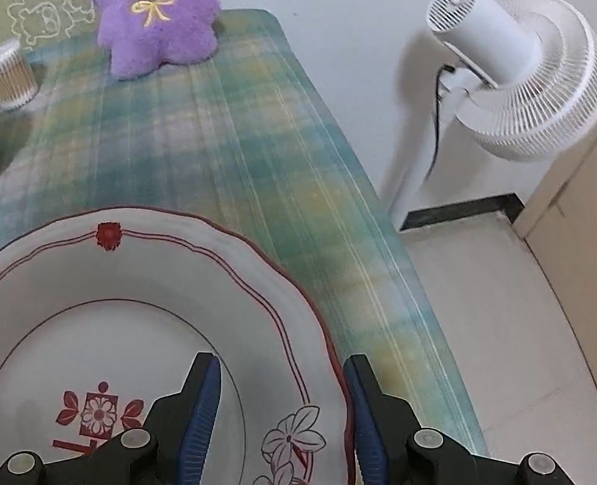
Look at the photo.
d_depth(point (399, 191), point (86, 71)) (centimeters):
34.1
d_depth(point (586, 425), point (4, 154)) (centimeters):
53.3
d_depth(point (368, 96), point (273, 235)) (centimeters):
43.7
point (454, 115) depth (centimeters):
55.5
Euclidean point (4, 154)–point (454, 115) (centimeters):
60.7
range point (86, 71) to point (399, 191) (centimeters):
57.3
